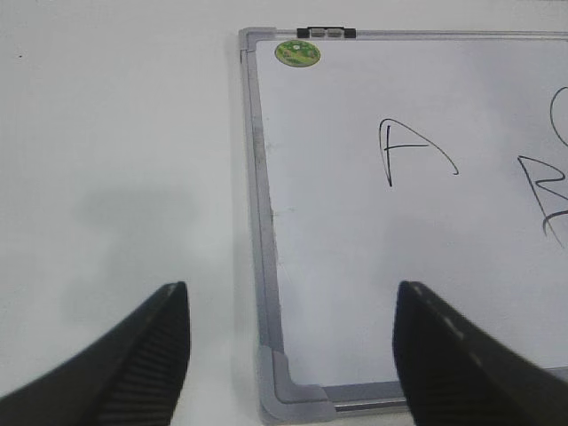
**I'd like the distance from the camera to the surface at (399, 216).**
around 0.374 m

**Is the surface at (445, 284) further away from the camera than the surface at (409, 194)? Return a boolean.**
false

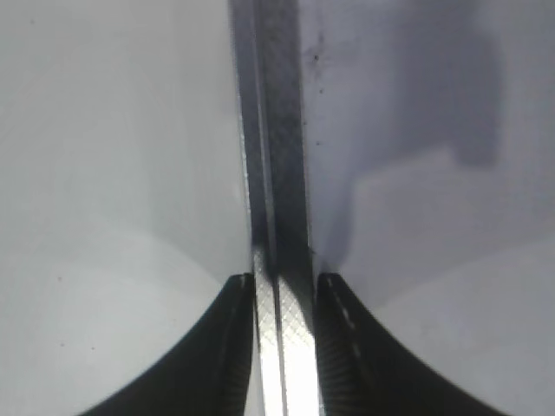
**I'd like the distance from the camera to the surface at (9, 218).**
around 0.108 m

